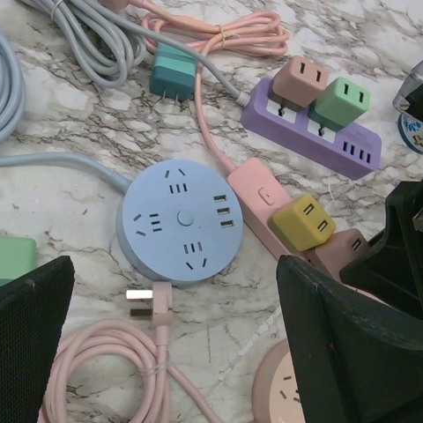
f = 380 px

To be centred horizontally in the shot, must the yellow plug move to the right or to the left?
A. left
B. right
A
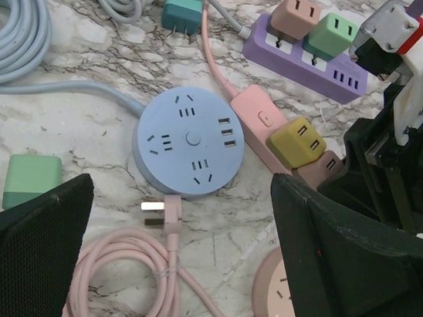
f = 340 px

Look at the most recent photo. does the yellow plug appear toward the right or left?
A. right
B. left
A
